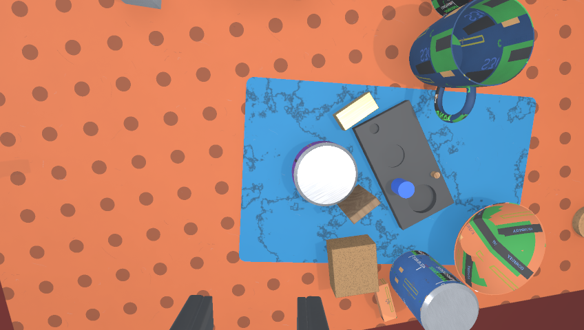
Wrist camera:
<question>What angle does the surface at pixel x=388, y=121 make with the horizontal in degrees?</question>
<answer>~0 deg</answer>
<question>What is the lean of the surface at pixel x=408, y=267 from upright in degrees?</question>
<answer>~0 deg</answer>
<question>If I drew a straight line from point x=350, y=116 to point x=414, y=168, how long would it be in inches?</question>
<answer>~5 inches</answer>
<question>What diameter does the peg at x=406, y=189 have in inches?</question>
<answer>~1 inch</answer>
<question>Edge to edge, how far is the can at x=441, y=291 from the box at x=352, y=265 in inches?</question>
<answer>~1 inch</answer>
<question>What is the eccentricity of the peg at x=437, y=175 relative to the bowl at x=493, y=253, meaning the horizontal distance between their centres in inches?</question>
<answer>~5 inches</answer>
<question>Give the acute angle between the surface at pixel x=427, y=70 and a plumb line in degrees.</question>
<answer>~4 deg</answer>
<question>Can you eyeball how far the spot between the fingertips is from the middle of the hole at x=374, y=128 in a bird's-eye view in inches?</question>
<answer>~6 inches</answer>
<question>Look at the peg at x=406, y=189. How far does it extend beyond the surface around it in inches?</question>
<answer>~1 inch</answer>
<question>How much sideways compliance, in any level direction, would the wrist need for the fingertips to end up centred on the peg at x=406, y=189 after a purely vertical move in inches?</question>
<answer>~8 inches</answer>
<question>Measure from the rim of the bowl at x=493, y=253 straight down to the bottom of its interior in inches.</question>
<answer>~2 inches</answer>
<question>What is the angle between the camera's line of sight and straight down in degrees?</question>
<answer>~11 deg</answer>
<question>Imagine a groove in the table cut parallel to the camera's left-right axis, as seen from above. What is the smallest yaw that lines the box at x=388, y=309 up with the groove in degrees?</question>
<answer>~74 deg</answer>
